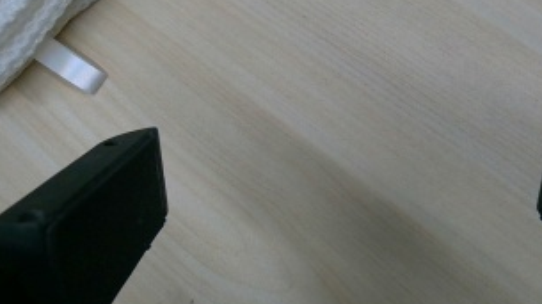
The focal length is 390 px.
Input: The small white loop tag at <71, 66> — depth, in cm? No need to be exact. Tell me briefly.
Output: The small white loop tag at <71, 66> lies at roughly 16 centimetres from the camera.
